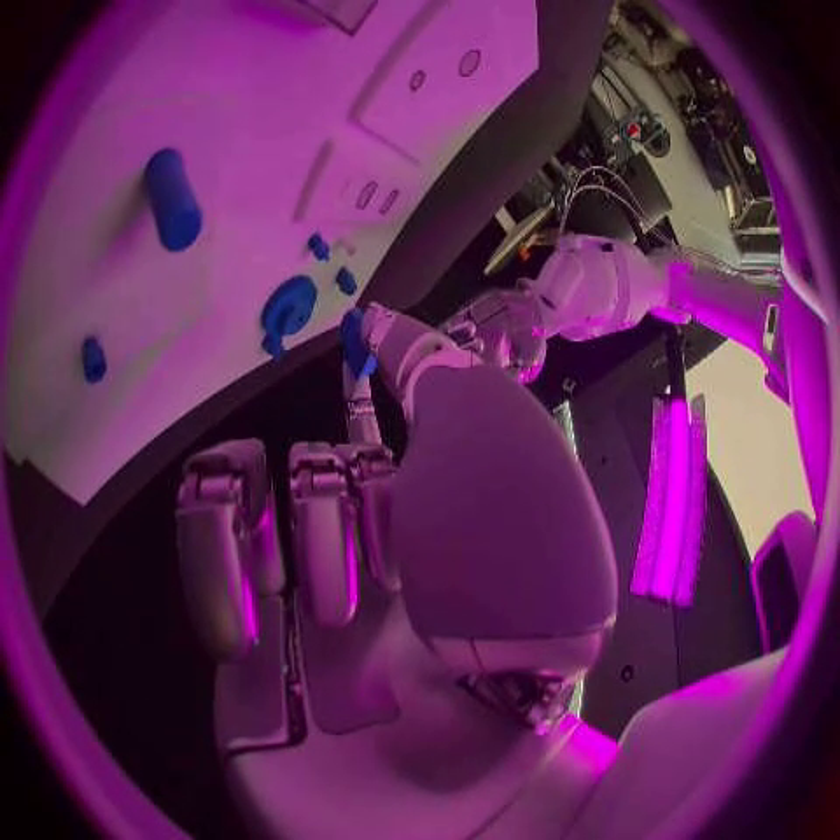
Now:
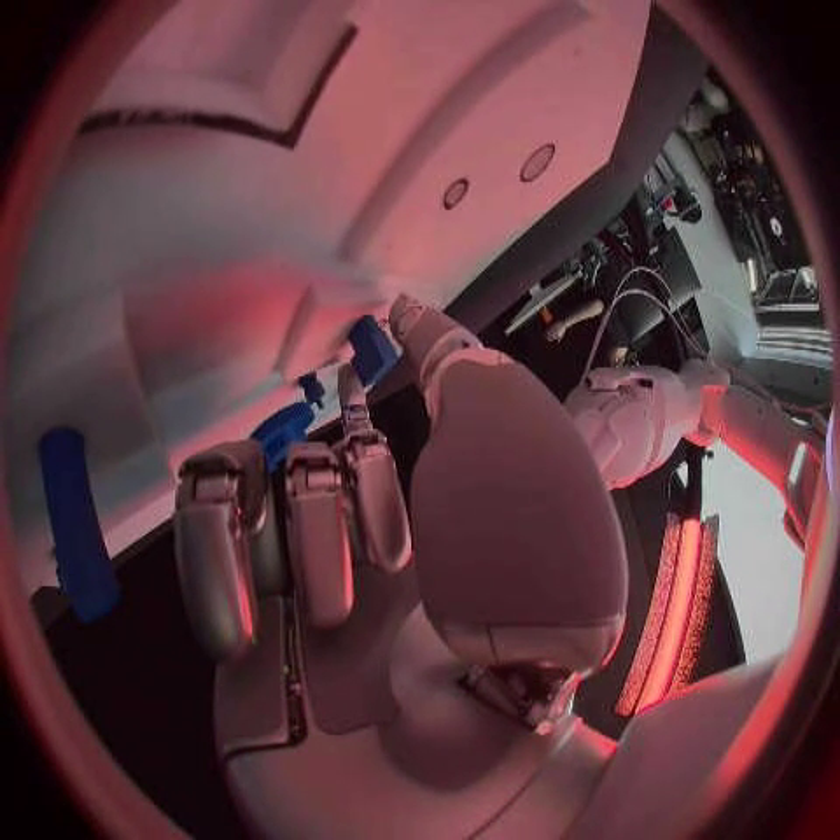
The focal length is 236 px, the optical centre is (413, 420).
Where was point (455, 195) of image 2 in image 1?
[417, 81]
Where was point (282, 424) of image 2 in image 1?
[293, 289]
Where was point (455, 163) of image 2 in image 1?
[417, 58]
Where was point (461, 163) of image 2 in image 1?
[419, 58]
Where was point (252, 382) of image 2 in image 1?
[277, 224]
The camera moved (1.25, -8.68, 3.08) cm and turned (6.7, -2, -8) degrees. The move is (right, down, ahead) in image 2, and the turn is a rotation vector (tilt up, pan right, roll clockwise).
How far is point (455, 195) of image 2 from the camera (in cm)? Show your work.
In image 1: (417, 81)
Lens distortion: too large to triangulate
Depth ≈ 7.8 cm
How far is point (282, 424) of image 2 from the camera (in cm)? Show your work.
In image 1: (293, 289)
Lens distortion: too large to triangulate
Depth ≈ 16.2 cm
